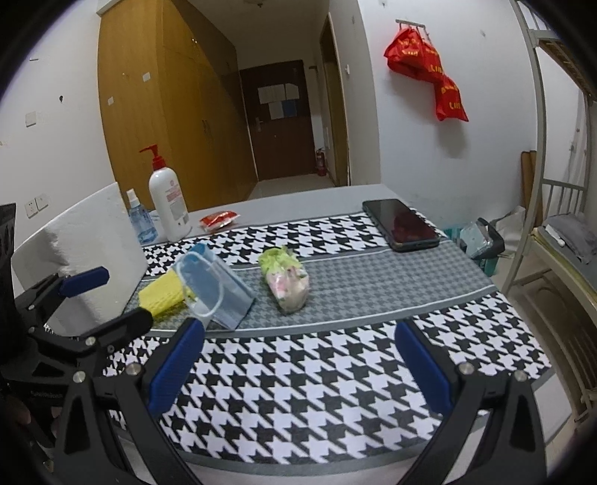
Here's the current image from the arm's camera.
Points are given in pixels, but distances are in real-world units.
Operator: How far do you reckon pixel (380,327) is from pixel (122,194)?
Robot: approx. 191.7 cm
Operator: I want to know how far pixel (249,97) is from the camera.
Robot: approx. 304.8 cm
Operator: Locate a red snack pack with one point.
Robot: (219,219)
Operator: How far away from the viewer does the white pump bottle sit?
Robot: approx. 37.5 cm
Operator: Where in the image can you see the blue face mask?
Robot: (215,289)
